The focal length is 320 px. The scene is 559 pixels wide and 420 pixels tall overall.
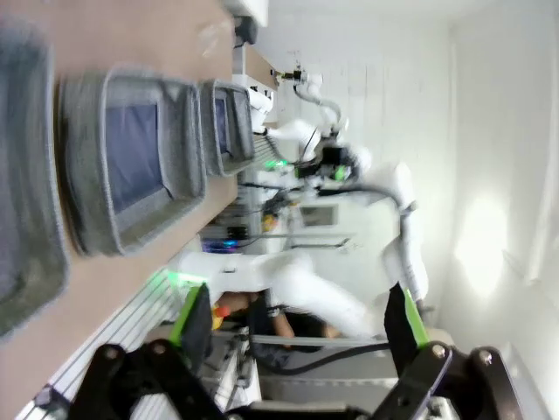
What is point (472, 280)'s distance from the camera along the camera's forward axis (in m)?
2.52

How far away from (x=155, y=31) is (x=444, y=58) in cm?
319.4

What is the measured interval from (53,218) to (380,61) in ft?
10.53

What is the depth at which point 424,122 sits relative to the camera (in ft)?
9.49

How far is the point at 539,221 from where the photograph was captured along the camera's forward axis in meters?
1.59

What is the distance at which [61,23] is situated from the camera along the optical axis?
0.944ft

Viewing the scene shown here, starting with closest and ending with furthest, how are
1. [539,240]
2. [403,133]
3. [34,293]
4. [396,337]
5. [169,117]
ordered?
[396,337] < [34,293] < [169,117] < [539,240] < [403,133]

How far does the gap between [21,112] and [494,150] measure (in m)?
2.87

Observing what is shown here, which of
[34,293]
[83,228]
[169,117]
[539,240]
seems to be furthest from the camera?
[539,240]

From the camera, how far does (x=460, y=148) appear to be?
271.9cm

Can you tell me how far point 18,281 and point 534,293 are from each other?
98.39 inches

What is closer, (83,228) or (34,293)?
(34,293)

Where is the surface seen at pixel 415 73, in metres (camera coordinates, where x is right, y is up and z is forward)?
(1.437, 1.449, 2.779)

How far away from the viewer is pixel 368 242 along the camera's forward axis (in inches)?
123.19

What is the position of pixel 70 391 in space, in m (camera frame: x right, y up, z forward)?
(-0.402, -0.344, 0.468)

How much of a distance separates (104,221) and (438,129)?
10.769ft

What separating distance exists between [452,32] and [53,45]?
359.1cm

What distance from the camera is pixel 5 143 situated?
0.703ft

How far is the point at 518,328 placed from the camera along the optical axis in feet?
5.72

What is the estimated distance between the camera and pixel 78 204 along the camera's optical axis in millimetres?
334

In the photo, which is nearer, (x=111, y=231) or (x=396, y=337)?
(x=396, y=337)

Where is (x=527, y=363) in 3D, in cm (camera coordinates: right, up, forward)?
(179.1, -103.0, 153.8)

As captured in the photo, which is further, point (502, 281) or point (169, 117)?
point (502, 281)
